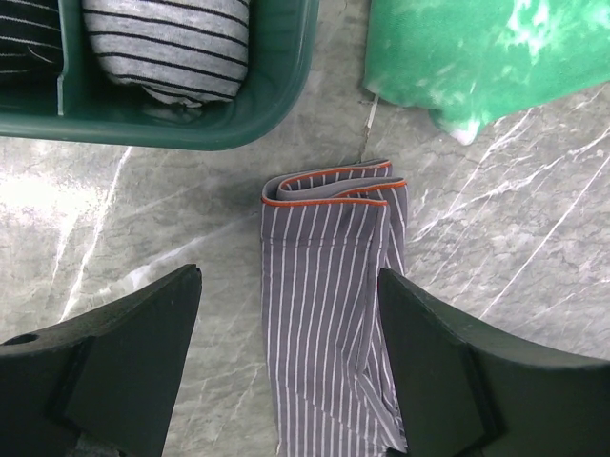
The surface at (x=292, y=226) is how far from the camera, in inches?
7.7 in
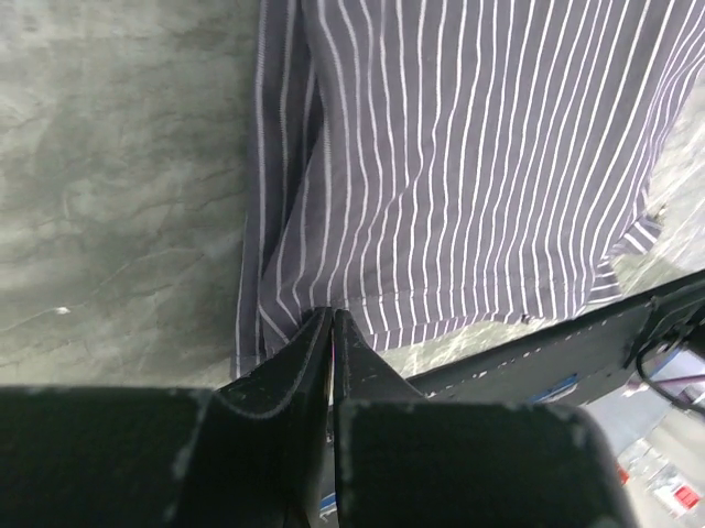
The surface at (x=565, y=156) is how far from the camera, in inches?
6.6 in
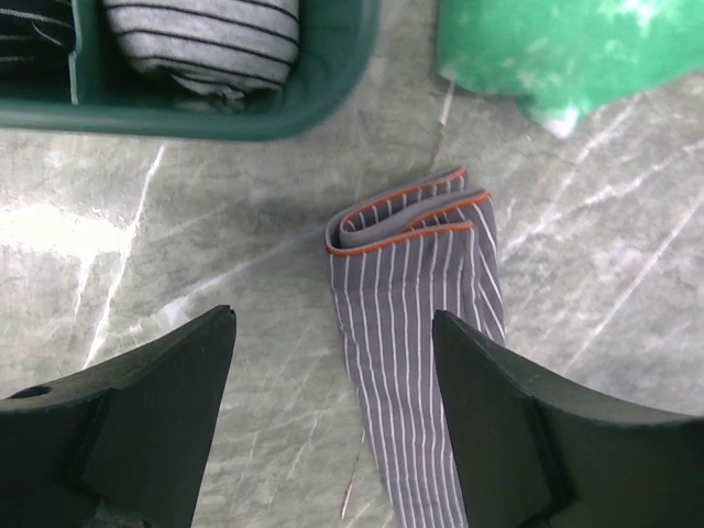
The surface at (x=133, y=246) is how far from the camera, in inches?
7.1 in
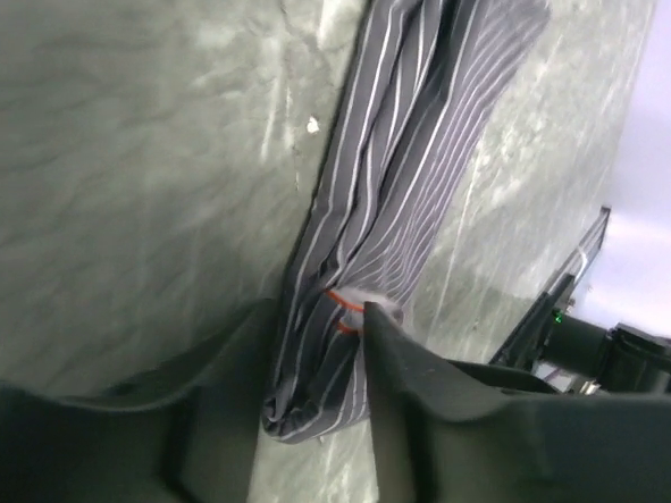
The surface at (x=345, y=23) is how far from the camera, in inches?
5.6 in
